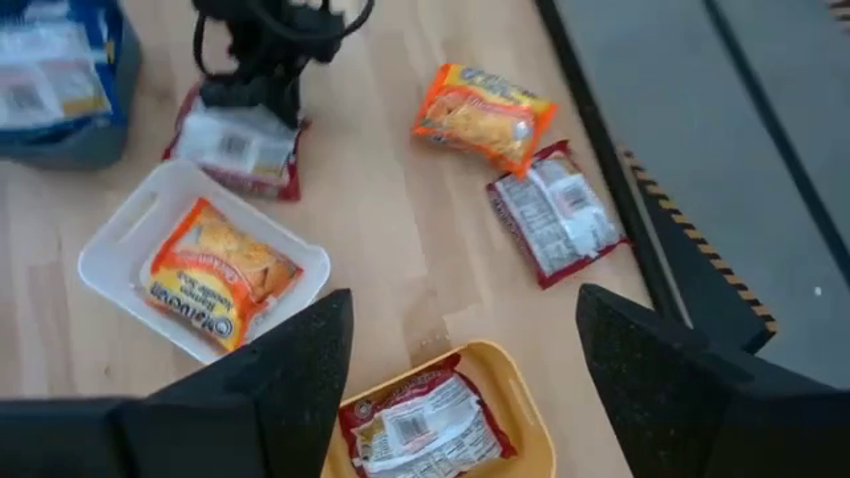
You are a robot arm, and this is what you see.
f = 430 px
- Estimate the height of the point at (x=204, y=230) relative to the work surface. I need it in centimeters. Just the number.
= 4.0
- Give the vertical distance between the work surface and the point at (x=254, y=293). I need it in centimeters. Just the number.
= 4.5
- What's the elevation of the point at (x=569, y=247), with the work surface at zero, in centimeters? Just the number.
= 3.7
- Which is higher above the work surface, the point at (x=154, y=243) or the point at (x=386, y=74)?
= point at (x=154, y=243)
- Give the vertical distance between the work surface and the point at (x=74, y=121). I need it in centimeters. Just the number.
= 7.5
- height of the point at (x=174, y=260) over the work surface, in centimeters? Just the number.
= 4.5
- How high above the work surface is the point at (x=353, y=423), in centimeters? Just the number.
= 3.9
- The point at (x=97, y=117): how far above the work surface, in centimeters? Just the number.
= 6.9
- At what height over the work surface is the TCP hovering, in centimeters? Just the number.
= 37.1
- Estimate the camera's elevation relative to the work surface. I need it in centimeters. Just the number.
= 48.0
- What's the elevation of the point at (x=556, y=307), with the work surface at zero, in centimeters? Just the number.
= 0.0
